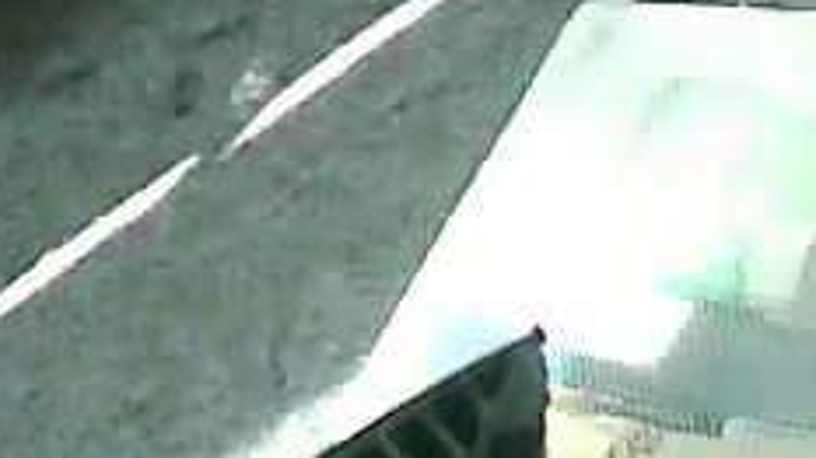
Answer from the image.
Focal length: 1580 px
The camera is 0.311 m above the floor.
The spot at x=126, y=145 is 0.000 m above the floor.
